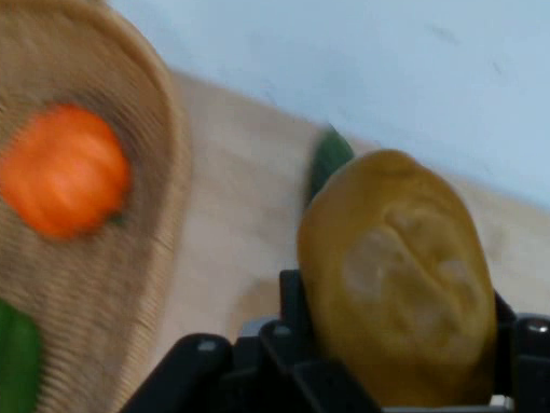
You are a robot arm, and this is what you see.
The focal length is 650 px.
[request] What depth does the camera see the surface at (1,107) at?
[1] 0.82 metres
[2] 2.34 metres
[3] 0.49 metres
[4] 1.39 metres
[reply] 3
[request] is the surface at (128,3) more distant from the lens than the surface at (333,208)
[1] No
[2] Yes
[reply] 2
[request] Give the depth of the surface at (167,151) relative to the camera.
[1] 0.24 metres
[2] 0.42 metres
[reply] 2
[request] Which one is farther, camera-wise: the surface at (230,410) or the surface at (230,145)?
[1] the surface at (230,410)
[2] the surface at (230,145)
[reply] 2
